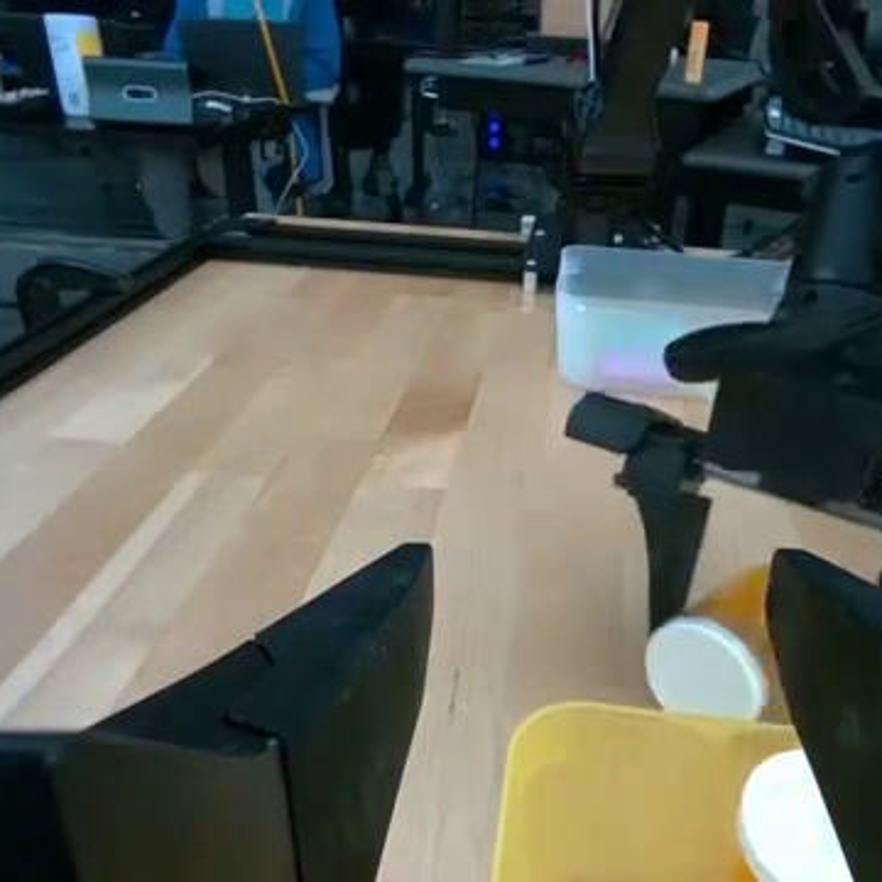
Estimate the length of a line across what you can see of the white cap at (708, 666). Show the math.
True span ≈ 4.4 cm
Endpoints: (645, 660), (762, 672)
Span in the image = sqrt((762 - 645)^2 + (672 - 660)^2) = 118 px
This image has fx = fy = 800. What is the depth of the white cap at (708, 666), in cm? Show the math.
Depth = focal length * true span / span in the image = 800 * 4.4 / 118 = 29.8 cm
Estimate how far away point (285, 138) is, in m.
2.454
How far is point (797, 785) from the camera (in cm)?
20.5
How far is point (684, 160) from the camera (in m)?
1.127
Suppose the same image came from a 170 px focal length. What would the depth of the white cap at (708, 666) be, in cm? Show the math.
Depth = focal length * true span / span in the image = 170 * 4.4 / 118 = 6.3 cm
